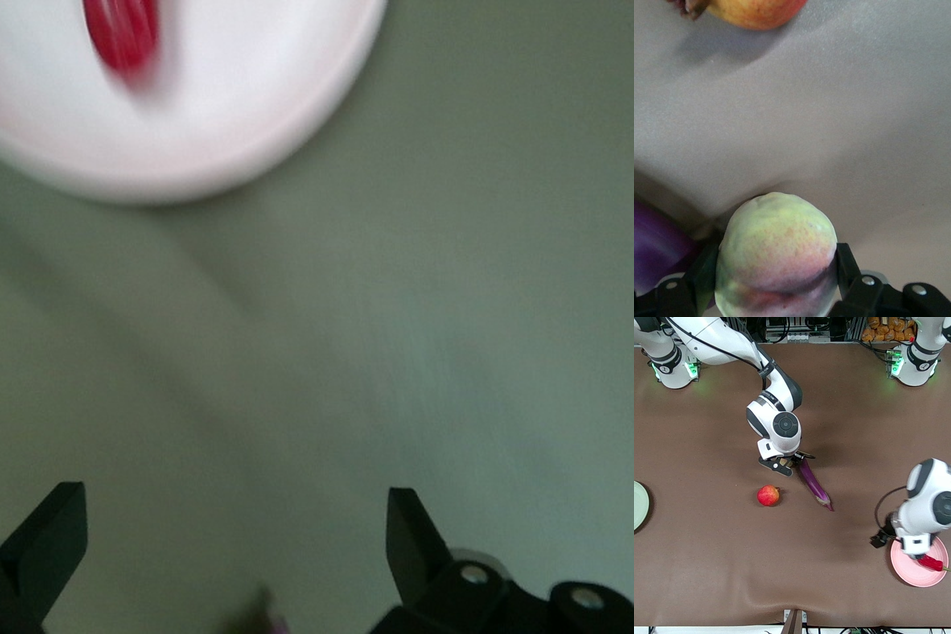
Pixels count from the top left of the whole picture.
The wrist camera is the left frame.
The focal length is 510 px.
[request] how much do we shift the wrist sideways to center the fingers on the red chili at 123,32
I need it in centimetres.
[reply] 4.3 centimetres to the left.
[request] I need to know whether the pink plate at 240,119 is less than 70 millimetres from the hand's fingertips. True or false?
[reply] False.
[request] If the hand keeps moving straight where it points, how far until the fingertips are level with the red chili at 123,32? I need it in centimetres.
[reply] 3.6 centimetres.
